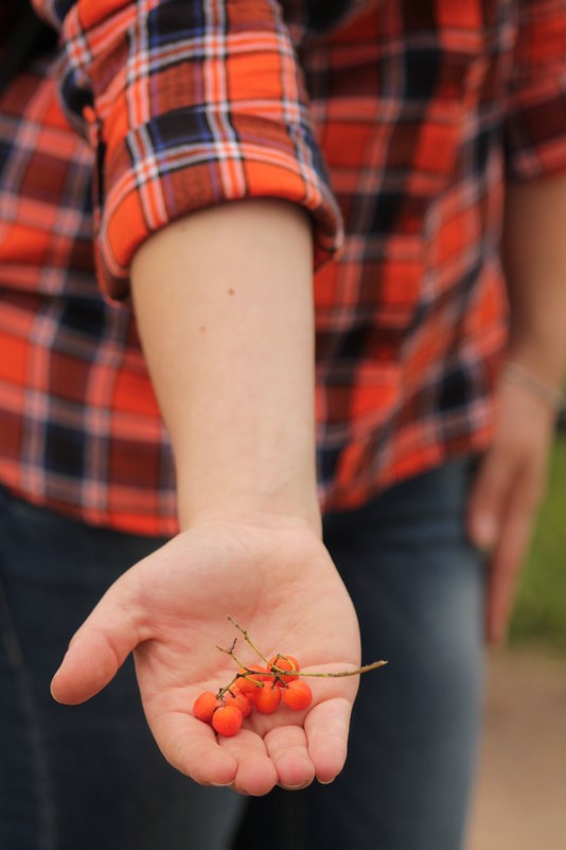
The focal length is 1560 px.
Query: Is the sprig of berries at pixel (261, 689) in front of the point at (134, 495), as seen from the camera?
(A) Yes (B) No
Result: A
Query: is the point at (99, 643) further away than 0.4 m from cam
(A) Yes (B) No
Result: A
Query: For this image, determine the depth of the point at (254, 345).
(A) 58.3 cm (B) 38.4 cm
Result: A
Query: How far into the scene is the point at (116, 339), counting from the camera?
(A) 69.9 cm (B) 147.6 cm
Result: A
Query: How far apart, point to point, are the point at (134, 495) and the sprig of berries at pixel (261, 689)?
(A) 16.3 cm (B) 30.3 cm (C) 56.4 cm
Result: A
